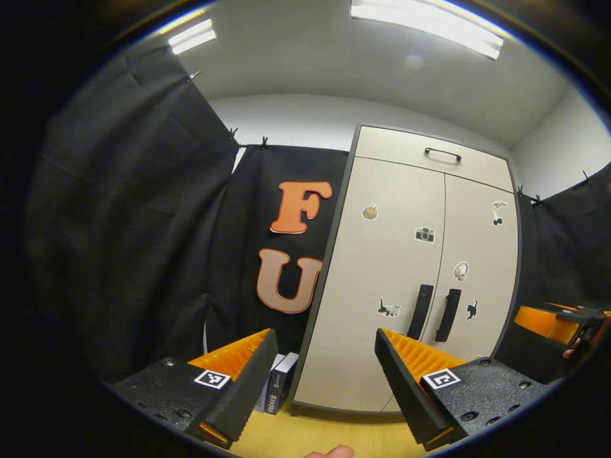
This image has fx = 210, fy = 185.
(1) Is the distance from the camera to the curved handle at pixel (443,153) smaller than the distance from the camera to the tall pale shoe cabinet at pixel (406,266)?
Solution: No.
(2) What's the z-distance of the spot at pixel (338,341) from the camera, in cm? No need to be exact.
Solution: 39 centimeters.
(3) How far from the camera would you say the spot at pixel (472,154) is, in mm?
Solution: 450 millimeters.
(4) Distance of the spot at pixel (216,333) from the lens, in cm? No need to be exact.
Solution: 83 centimeters.
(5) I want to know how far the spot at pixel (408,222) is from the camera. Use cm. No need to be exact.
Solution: 43 centimeters.
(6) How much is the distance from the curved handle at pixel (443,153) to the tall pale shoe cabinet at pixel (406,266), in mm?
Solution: 415 millimeters.
